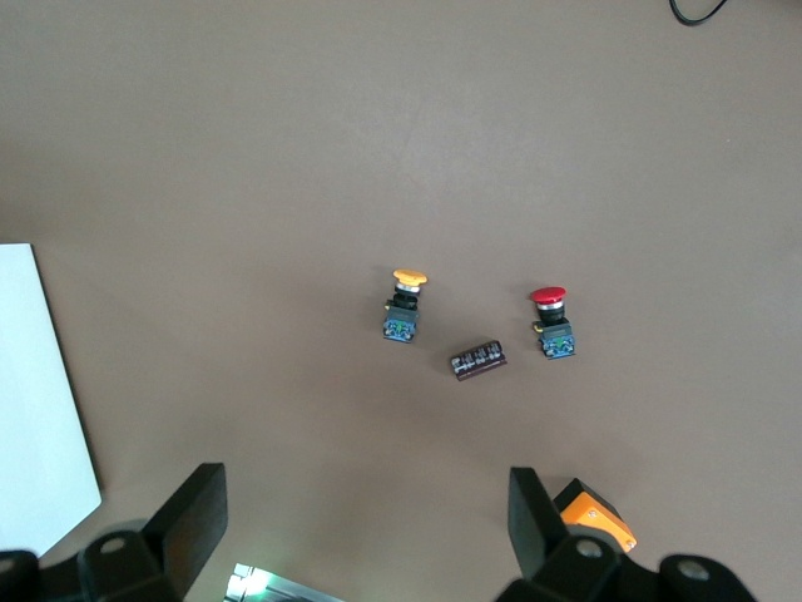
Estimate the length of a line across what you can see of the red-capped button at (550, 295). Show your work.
True size ≈ 3.6 cm
Edge pixels: (530, 295), (563, 295)
Apparent size = 563 - 530 = 33 px
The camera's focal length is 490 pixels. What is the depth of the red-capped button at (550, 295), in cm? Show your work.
Depth = focal length * true size / apparent size = 490 * 3.6 / 33 = 53.5 cm
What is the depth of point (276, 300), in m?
0.590
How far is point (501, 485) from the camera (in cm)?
62.0
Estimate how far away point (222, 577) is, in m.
0.668
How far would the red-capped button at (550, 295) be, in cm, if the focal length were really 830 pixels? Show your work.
Depth = focal length * true size / apparent size = 830 * 3.6 / 33 = 90.5 cm
